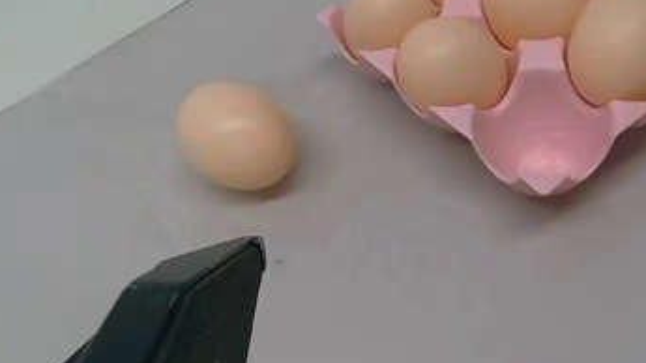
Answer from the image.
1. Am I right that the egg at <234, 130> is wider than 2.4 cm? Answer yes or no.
yes
